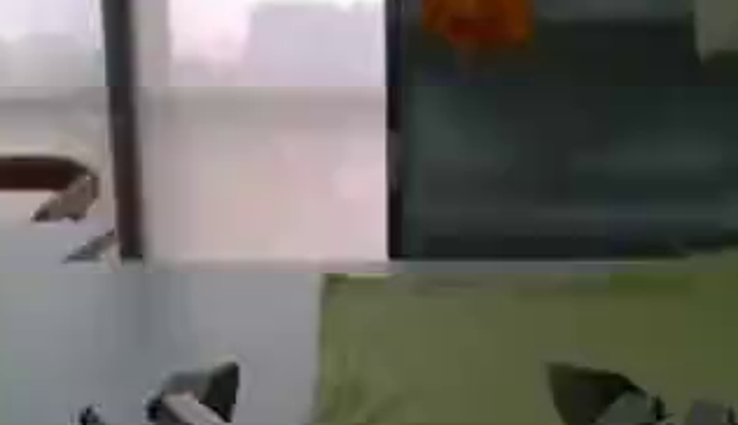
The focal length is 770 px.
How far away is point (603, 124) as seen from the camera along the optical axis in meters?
1.654

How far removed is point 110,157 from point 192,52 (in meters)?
0.348

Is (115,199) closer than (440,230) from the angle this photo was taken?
No

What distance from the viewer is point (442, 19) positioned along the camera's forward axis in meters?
1.262

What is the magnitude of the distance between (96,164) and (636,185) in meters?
1.313

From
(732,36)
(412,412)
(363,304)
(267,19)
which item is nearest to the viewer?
(412,412)

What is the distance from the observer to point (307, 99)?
1.888 m

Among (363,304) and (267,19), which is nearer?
(363,304)

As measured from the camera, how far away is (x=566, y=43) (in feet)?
5.320

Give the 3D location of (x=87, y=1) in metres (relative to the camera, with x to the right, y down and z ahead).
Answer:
(-0.709, -0.531, 1.901)

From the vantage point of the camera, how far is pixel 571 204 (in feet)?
4.494

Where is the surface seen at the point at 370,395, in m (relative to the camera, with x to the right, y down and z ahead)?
(0.000, 0.116, 0.493)

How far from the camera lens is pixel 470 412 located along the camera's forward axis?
0.471m

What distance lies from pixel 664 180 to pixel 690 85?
0.783 feet

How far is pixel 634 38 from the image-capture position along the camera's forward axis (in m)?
1.616

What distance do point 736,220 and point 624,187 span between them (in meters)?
0.226

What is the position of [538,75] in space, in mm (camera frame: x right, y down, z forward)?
(358, -290, 1637)

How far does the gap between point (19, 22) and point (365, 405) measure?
5.898 ft

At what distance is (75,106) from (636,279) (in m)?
1.621

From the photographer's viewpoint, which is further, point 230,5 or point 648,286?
point 230,5

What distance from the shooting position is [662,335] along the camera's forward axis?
588 millimetres

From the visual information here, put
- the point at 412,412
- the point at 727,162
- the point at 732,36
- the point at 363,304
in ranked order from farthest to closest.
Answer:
the point at 727,162
the point at 732,36
the point at 363,304
the point at 412,412

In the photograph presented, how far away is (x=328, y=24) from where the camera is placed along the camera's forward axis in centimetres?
184.8
